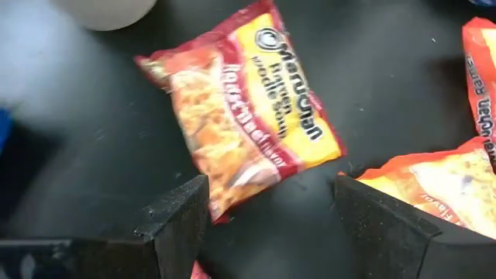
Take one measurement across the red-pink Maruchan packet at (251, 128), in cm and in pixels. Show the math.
True size ~ 13.0 cm
Edge pixels: (205, 33), (277, 182)
Size in the image = sqrt((277 - 205)**2 + (182 - 33)**2) = 165 px
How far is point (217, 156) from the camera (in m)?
0.170
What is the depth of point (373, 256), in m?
0.079
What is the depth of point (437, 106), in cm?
21.4
